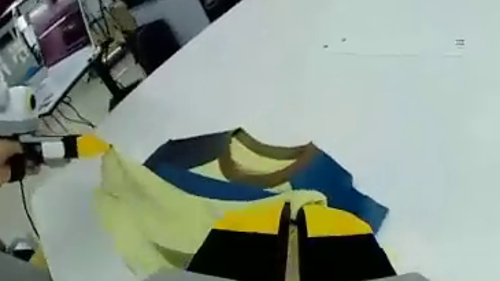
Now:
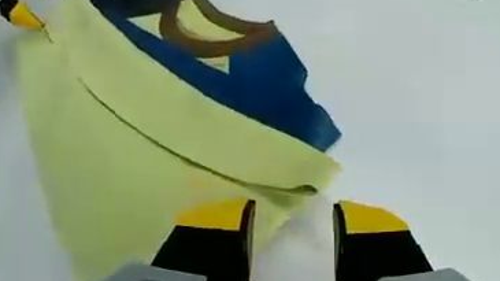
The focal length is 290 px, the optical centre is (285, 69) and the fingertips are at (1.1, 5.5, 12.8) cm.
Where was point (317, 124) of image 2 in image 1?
[368, 211]
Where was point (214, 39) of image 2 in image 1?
[271, 170]
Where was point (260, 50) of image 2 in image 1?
[311, 168]
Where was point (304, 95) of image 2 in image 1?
[355, 193]
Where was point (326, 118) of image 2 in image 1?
[373, 203]
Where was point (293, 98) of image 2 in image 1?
[348, 198]
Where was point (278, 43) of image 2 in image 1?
[322, 159]
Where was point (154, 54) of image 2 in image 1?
[226, 196]
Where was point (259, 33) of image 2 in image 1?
[305, 155]
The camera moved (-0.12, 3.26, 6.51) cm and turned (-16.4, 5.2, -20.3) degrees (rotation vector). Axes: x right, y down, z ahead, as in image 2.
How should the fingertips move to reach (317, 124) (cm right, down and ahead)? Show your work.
Same point in image 1: (368, 211)
Lens distortion: too large to triangulate
Depth by eye: about 18.8 cm
Right of the camera = (x - centre x) * depth / focal length = (317 - 285) * 18.8 / 290 = 2.1 cm
Down from the camera = (y - centre y) * depth / focal length = (124 - 69) * 18.8 / 290 = 3.6 cm
Offset = (right, down, depth) - fingertips = (2.1, 3.6, 18.8) - (1.1, 5.5, 12.8) = (1.0, -1.9, 6.0) cm
If I closed now, would that point be between the fingertips? no
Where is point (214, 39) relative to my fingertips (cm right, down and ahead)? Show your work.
Same point in image 1: (271, 170)
Lens distortion: too large to triangulate
Depth by eye: about 25.6 cm
Right of the camera: about -6.5 cm
Down from the camera: about -2.8 cm
Offset = (right, down, depth) - fingertips = (-6.5, -2.8, 25.6) - (1.1, 5.5, 12.8) = (-7.6, -8.3, 12.8) cm
If I closed now, would that point be between the fingertips? no
